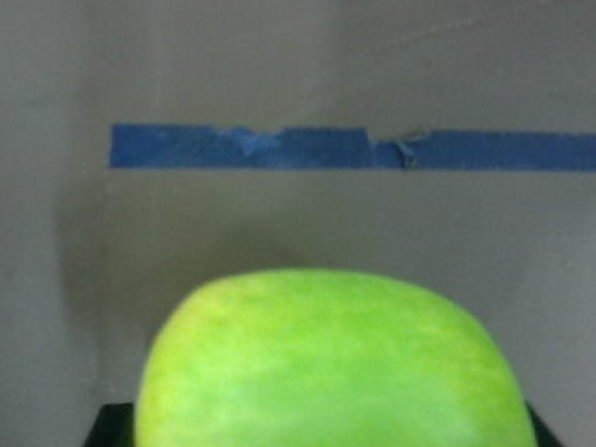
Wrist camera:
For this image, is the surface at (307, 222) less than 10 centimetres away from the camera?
nope

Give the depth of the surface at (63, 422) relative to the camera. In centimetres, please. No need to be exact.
17 centimetres

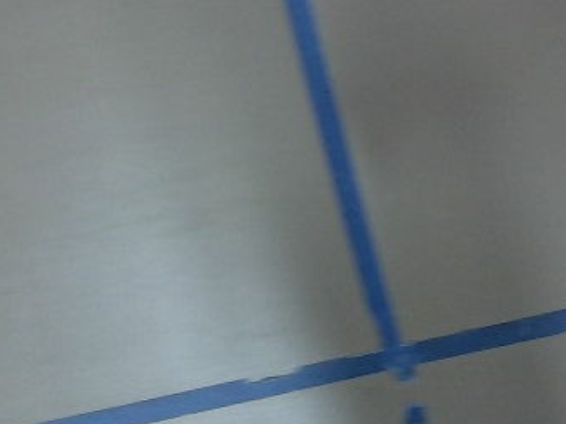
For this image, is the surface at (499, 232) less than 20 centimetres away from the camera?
nope

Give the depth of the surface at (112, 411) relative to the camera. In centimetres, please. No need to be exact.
35 centimetres

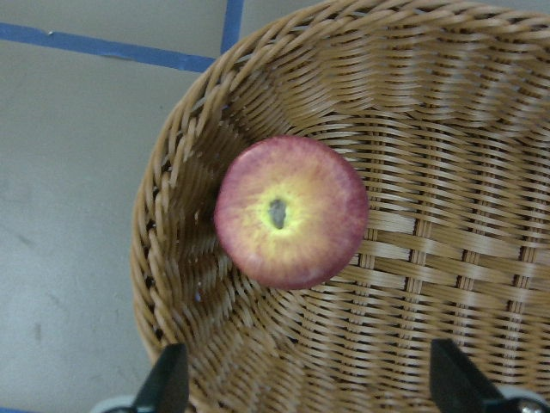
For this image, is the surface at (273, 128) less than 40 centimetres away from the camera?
yep

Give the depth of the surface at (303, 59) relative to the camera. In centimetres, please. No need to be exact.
19 centimetres

